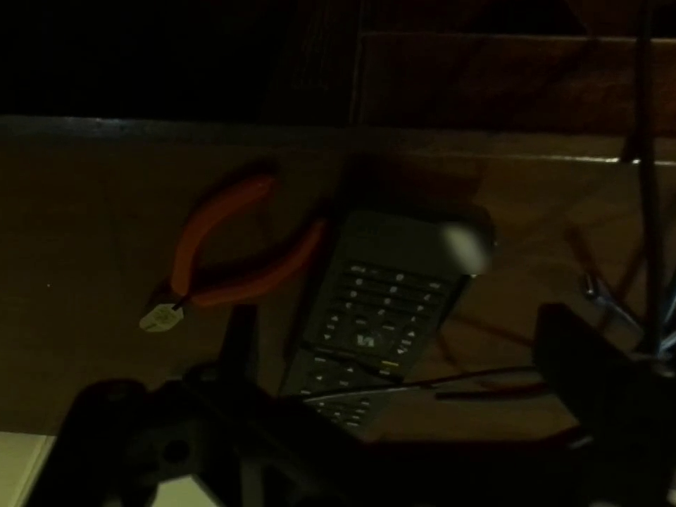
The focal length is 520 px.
For pixel column 489, row 285 versus pixel column 267, row 159, closer to the camera is pixel column 267, row 159.
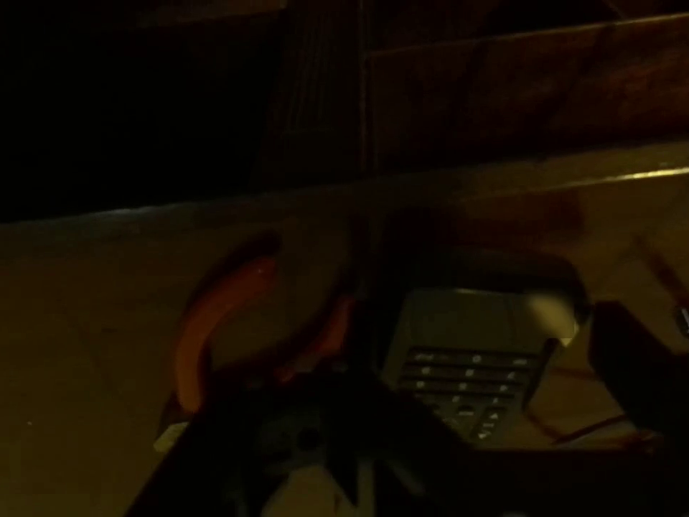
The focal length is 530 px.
For pixel column 331, row 112 versus pixel column 177, row 23, closer to the camera is pixel column 331, row 112.
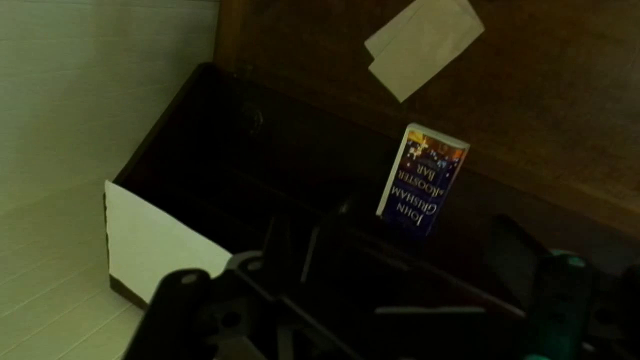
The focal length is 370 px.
For pixel column 146, row 151 versus pixel column 592, row 260, closer to the camera is pixel column 592, row 260.
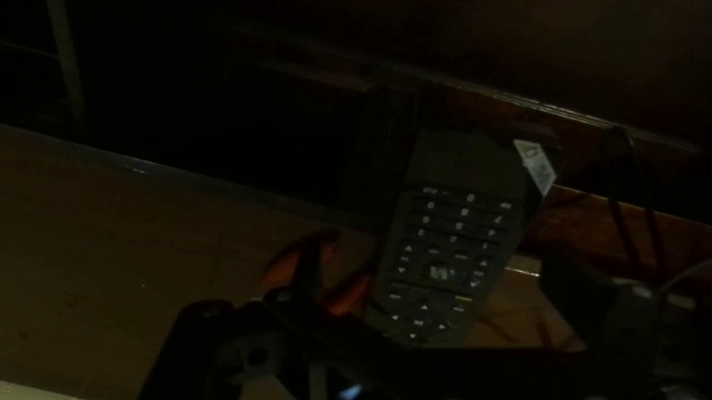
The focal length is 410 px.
For pixel column 592, row 30 versus pixel column 578, row 138, closer to the camera is pixel column 592, row 30.
